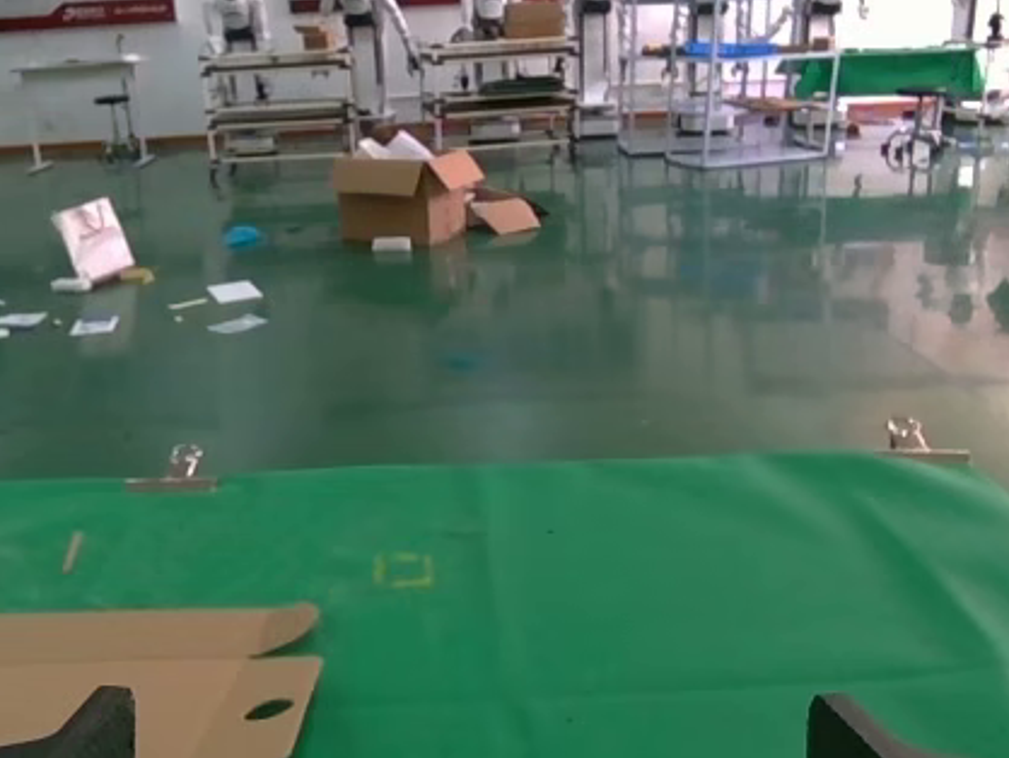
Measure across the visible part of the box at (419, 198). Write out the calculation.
Real size ≈ 57.7 cm
Edge pixels: (339, 202), (465, 197)
Apparent size = √((465 − 339)² + (202 − 197)²) = 126 px
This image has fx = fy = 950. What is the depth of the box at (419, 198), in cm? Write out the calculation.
Depth = focal length × real size ÷ apparent size = 950 × 57.7 ÷ 126 = 435.0 cm
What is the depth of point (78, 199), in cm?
566.4
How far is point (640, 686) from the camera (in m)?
0.509
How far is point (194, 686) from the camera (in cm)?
51.2
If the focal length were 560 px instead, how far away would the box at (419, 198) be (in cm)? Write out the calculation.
Depth = focal length × real size ÷ apparent size = 560 × 57.7 ÷ 126 = 256.4 cm
